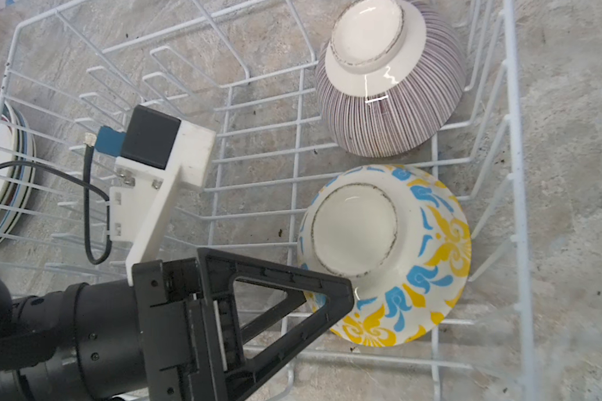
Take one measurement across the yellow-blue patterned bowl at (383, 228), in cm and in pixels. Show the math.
Physical size ≈ 10.0 cm
Edges: (350, 170), (426, 333)
Apparent size = √((426 - 350)² + (333 - 170)²) = 180 px
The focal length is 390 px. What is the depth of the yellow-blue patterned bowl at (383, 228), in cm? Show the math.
Distance = focal length × physical size / apparent size = 390 × 10.0 / 180 = 21.7 cm
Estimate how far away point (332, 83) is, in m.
0.274
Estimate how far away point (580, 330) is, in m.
0.237
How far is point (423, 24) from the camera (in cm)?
25.3
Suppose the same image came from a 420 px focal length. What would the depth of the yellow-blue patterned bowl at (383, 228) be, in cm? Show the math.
Distance = focal length × physical size / apparent size = 420 × 10.0 / 180 = 23.3 cm
